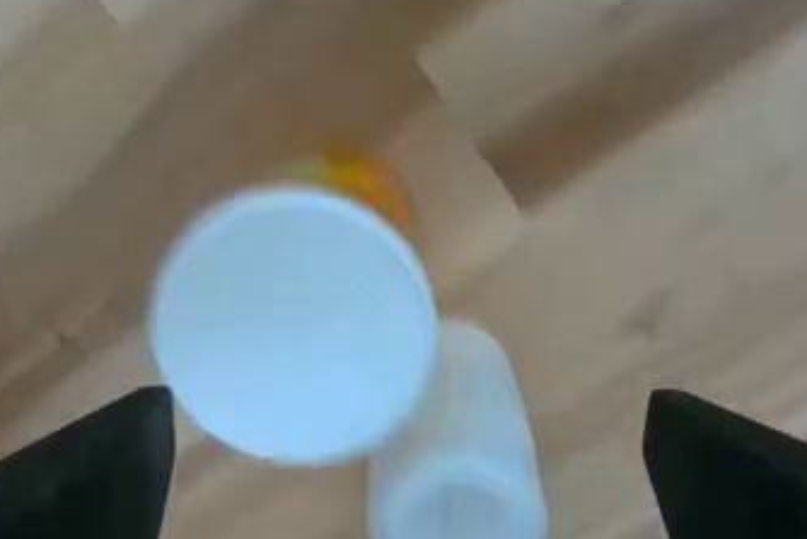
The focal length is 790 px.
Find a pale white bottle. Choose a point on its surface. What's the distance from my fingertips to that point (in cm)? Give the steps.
Where the fingertips would meet: pixel (428, 428), depth ≈ 11.0 cm
Pale white bottle: pixel (457, 484), depth ≈ 13.2 cm
Ahead = object depth - fingertip depth = 13.2 - 11.0 = 2.2 cm
Right of the fingertips ≈ 0.7 cm
Down from the fingertips ≈ 1.3 cm
Total distance = √(ahead² + right² + down²) = √(2.2² + 0.7² + 1.3²) = 2.6 cm
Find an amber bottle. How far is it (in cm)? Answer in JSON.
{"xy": [298, 317], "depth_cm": 10.8}
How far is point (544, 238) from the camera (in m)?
0.179
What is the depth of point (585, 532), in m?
0.204
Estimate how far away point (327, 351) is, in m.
0.110
